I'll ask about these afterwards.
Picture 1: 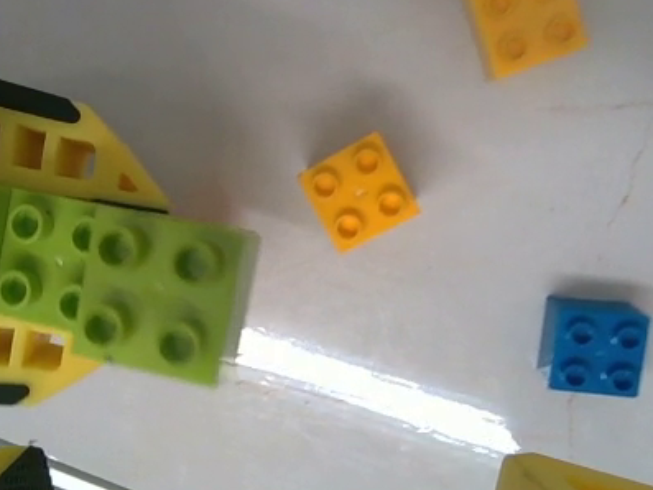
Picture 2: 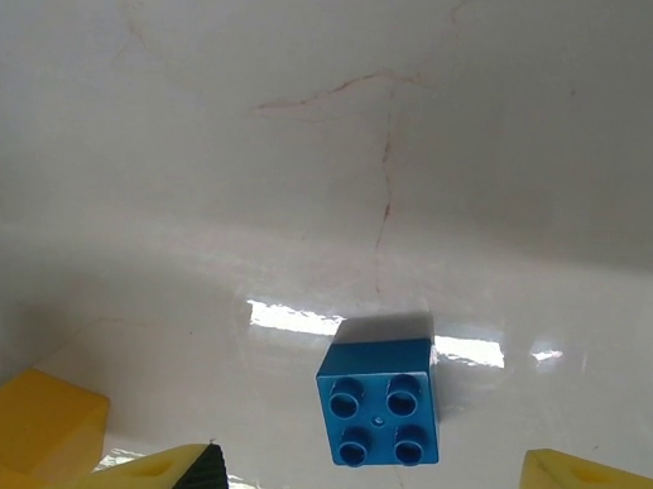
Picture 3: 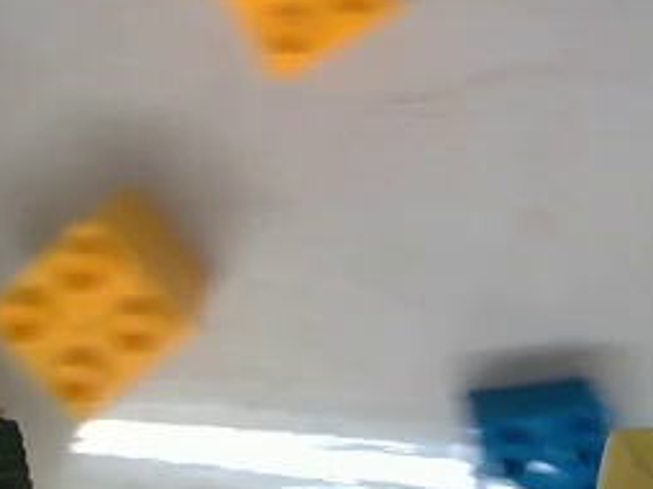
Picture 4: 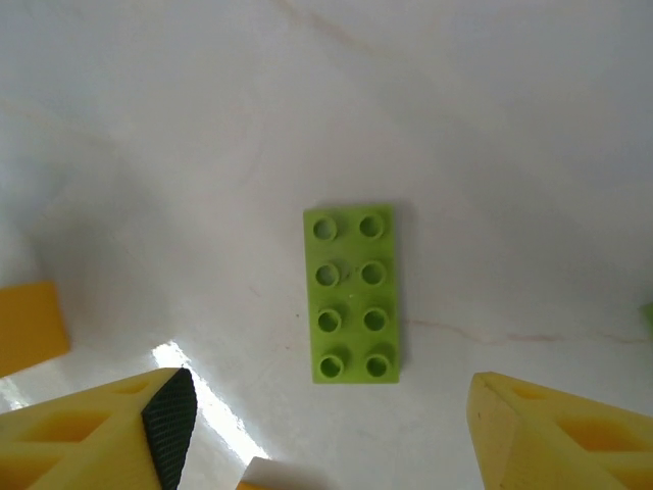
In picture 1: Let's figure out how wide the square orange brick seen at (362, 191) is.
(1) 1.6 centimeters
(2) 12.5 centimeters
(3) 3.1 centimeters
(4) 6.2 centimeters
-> 3
